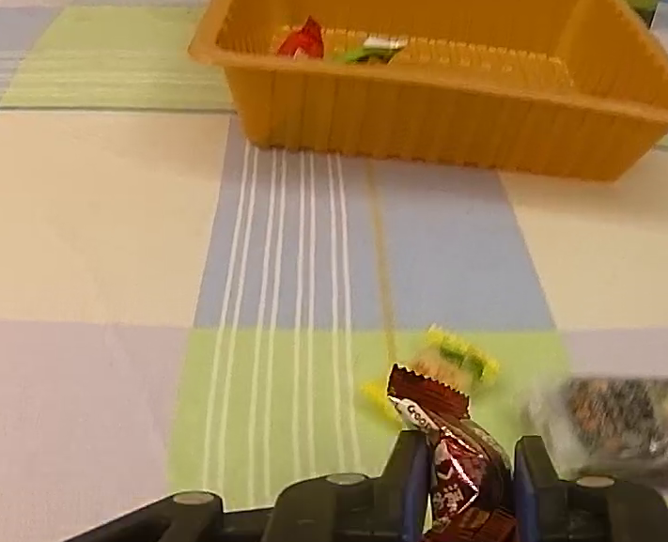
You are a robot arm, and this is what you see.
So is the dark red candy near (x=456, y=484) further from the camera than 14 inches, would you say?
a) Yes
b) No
b
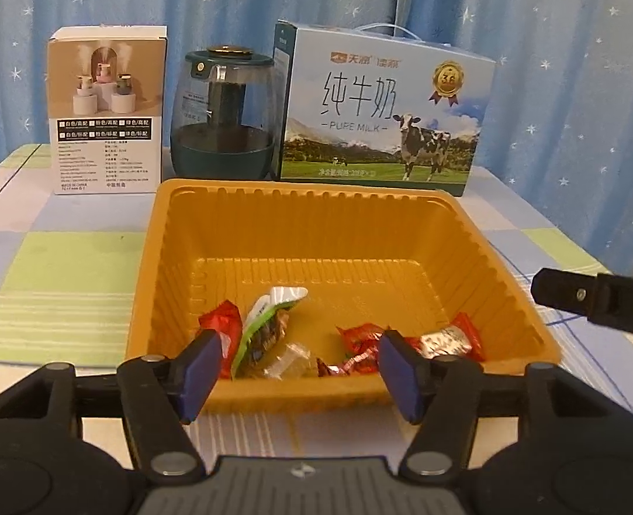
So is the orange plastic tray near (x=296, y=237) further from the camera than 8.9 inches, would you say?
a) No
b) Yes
b
